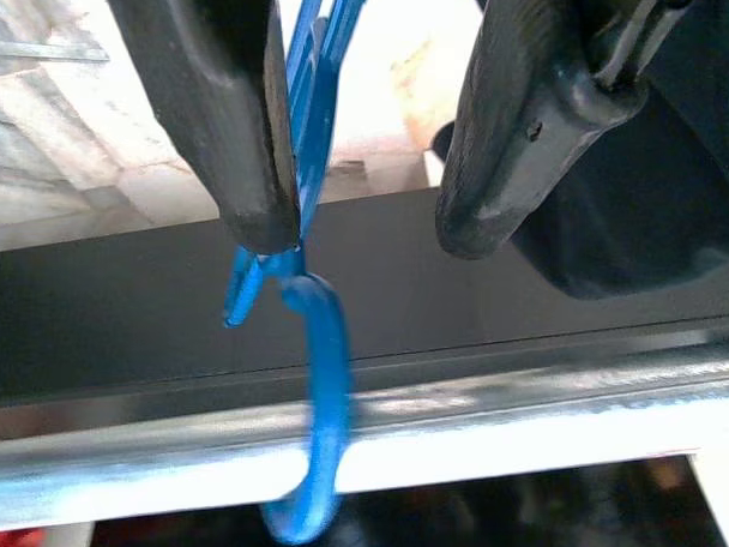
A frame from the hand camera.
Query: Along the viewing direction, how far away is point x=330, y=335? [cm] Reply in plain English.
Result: The camera is separated from point x=330, y=335 by 7.6 centimetres.
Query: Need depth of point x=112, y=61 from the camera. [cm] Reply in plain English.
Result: Point x=112, y=61 is at a depth of 85.2 centimetres.
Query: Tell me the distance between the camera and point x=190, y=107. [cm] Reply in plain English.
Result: From the look of it, point x=190, y=107 is 6.0 centimetres from the camera.
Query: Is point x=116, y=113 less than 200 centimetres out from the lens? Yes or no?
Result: Yes.
